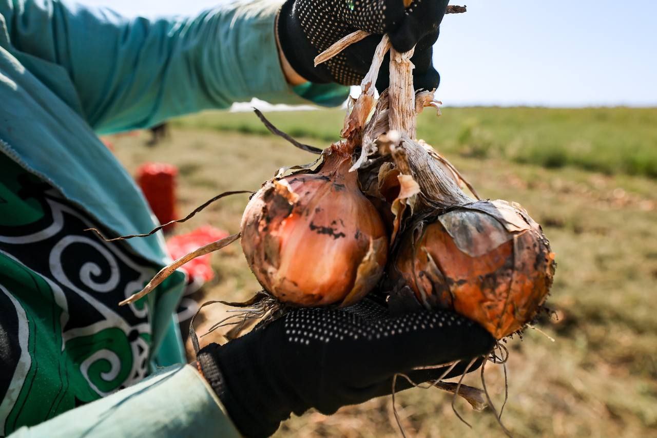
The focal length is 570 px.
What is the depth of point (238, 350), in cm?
34.9
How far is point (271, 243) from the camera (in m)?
0.35
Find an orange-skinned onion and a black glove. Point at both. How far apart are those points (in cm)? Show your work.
Orange-skinned onion: at (480, 265), depth ≈ 34.0 cm
Black glove: at (334, 360), depth ≈ 33.5 cm
Difference in the image plane ≈ 10.4 cm
Depth difference = 34.0 - 33.5 = 0.5 cm
Straight-line distance = √(difference in the image plane² + depth difference²) = √(10.4² + 0.5²) = 10.4 cm
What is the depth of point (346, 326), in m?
0.34
